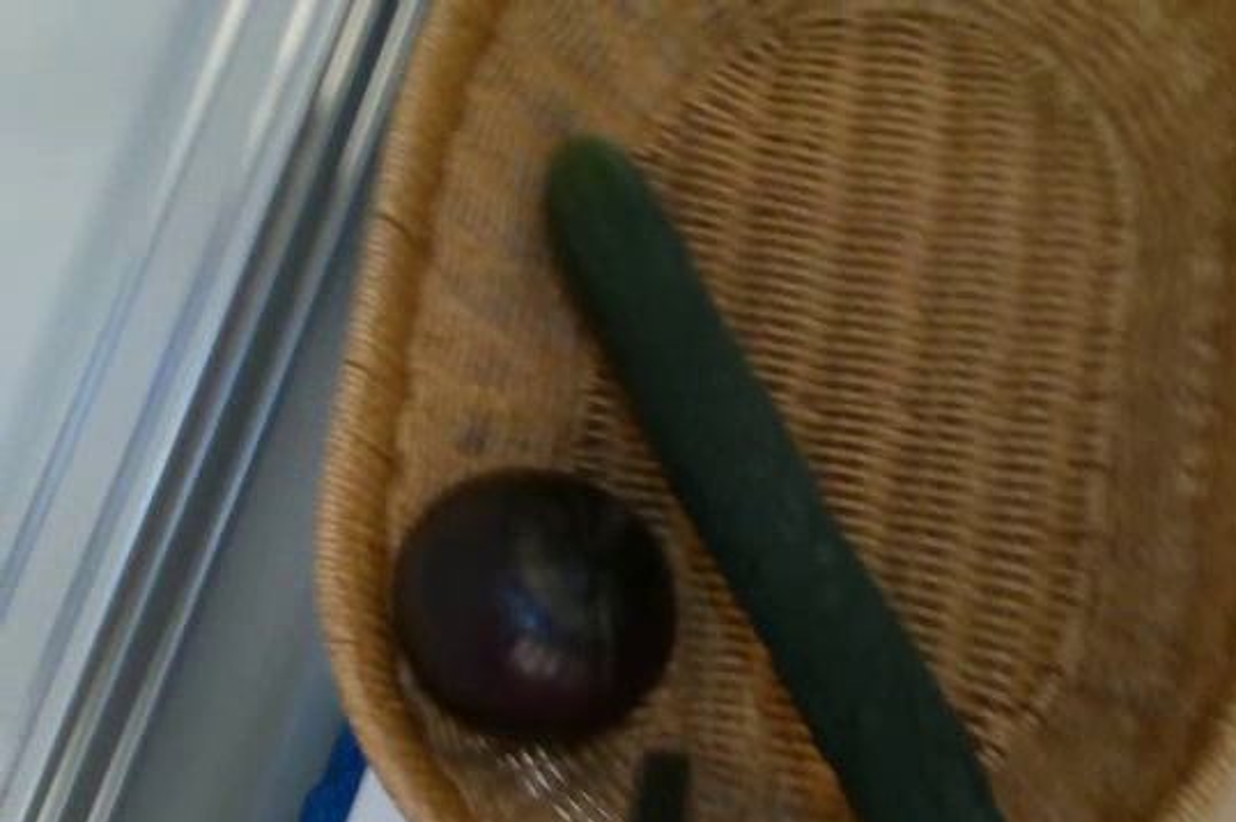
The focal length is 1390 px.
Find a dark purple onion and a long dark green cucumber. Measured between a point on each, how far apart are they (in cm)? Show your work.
Dark purple onion: pixel (534, 586), depth ≈ 37.2 cm
Long dark green cucumber: pixel (876, 710), depth ≈ 34.8 cm
Difference across the image ≈ 9.4 cm
Depth difference = 37.2 − 34.8 = 2.4 cm
Distance = √(difference across the image² + depth difference²) = √(9.4² + 2.4²) = 9.7 cm
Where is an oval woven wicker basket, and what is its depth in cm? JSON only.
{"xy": [1007, 239], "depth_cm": 43.6}
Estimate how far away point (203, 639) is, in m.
0.58
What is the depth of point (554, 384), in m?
0.46
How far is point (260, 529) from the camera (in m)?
0.59
